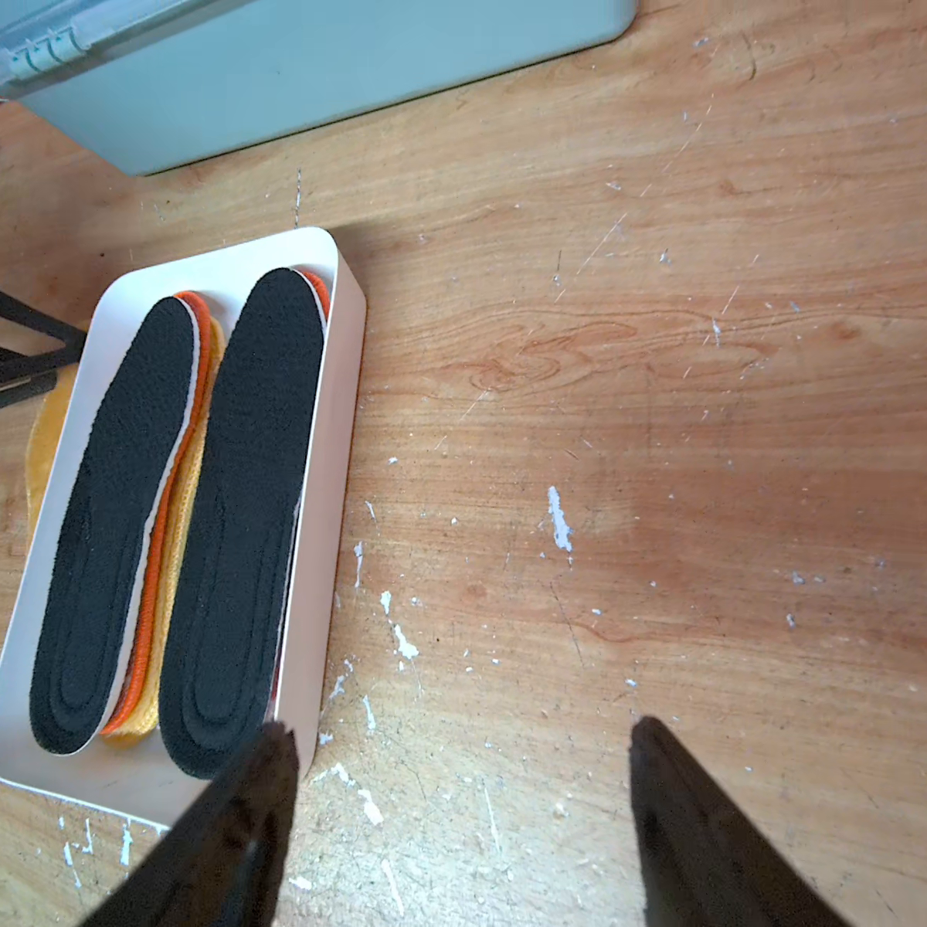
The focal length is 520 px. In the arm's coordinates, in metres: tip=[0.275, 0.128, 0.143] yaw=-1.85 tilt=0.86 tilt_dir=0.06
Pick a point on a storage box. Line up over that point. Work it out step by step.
Storage box: at (131, 780)
Going straight down, the gripper lands at: (578, 693)
Gap right in the image ≈ -0.215 m
Gap up in the image ≈ -0.043 m
Image right, in the arm's axes = (cos(yaw), sin(yaw)) = (cos(-1.85), sin(-1.85)) = (-0.276, -0.961)
Image up, in the arm's axes = (-sin(yaw), cos(yaw)) = (0.961, -0.276)
Move = gap right × image right + gap up × image up = -0.215 × (-0.276, -0.961) + (-0.043) × (0.961, -0.276) = (0.018, 0.218) m
Goal = tip + move = (0.275, 0.128) + (0.018, 0.218) = (0.293, 0.346) m
Length of the move = √(0.018² + 0.218²) = 0.219 m
Lined up to begin with (within 0.02 m)? 0.219 ≥ 0.02, so no
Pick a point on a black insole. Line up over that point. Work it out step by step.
Black insole: at (239, 542)
Going straight down, the gripper lands at: (578, 693)
Gap right in the image ≈ -0.160 m
Gap up in the image ≈ 0.061 m
Image right, in the arm's axes = (cos(yaw), sin(yaw)) = (cos(-1.85), sin(-1.85)) = (-0.276, -0.961)
Image up, in the arm's axes = (-sin(yaw), cos(yaw)) = (0.961, -0.276)
Move = gap right × image right + gap up × image up = -0.160 × (-0.276, -0.961) + 0.061 × (0.961, -0.276) = (0.103, 0.137) m
Goal = tip + move = (0.275, 0.128) + (0.103, 0.137) = (0.378, 0.265) m
Length of the move = √(0.103² + 0.137²) = 0.171 m
Lined up to begin with (within 0.02 m)? 0.171 ≥ 0.02, so no
